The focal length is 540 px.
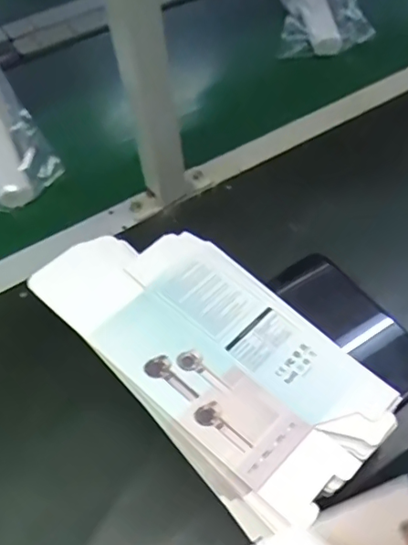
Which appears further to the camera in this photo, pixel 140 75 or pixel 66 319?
pixel 140 75

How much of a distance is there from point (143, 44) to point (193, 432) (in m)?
0.287

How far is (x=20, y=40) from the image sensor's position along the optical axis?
76.8 centimetres

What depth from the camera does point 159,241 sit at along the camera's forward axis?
0.443 m

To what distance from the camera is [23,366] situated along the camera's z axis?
0.459 metres

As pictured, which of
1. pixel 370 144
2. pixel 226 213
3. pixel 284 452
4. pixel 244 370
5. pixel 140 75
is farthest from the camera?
pixel 370 144

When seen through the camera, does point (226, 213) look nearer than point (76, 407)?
No

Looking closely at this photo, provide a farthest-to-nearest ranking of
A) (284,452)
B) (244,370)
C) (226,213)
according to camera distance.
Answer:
(226,213) > (244,370) > (284,452)

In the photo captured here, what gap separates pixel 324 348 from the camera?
38.1 cm

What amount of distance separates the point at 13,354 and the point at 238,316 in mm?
200

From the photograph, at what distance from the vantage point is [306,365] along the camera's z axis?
0.370 meters

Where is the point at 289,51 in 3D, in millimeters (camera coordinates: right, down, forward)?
(109, -275, 718)

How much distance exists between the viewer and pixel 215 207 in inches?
22.09

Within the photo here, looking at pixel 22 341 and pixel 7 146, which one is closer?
pixel 22 341

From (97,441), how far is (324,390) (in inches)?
7.99

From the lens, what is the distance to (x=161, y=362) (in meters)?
0.373

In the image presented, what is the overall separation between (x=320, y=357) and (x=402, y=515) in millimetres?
208

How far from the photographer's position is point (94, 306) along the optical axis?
1.327 feet

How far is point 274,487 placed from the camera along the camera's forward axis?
320mm

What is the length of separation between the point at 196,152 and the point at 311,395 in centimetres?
98.1

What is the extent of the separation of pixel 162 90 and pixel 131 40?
0.046m

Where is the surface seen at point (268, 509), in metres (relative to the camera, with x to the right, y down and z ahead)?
(0.039, 0.143, 0.311)

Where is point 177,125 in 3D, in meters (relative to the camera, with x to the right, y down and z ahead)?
(-0.022, -0.123, 0.479)
